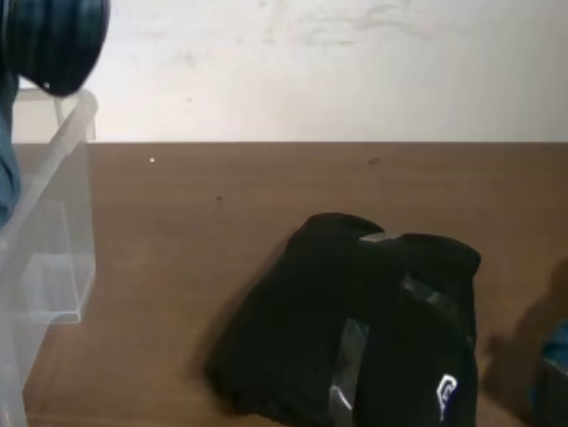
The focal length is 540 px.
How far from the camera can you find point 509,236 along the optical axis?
472 mm

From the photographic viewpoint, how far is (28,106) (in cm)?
32.9

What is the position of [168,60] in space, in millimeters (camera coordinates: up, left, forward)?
(170, 128, 578)

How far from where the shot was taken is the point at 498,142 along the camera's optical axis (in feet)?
2.142

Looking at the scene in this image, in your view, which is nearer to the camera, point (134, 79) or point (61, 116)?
point (61, 116)

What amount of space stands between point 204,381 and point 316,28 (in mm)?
400

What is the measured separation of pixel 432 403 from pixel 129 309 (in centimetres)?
21.2

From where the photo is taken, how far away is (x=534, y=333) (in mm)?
369

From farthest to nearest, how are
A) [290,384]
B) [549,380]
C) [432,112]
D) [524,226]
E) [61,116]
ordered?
1. [432,112]
2. [524,226]
3. [61,116]
4. [290,384]
5. [549,380]

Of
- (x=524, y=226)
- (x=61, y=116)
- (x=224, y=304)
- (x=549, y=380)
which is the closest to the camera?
(x=549, y=380)

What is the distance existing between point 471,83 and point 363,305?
0.408 meters

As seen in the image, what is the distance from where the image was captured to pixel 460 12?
0.576m

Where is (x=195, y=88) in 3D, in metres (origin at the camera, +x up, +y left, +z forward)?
(0.142, 0.102, 0.597)

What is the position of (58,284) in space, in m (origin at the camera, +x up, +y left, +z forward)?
(-0.046, 0.147, 0.335)

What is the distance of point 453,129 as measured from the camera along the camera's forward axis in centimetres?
64.4

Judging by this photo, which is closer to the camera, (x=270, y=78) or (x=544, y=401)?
(x=544, y=401)

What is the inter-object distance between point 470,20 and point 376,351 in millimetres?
435

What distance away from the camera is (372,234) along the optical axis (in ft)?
1.241

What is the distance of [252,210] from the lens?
0.497 metres

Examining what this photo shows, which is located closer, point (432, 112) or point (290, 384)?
point (290, 384)

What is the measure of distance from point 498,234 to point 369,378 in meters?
0.256

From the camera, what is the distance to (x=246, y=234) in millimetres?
460

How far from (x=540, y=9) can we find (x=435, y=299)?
0.415 meters
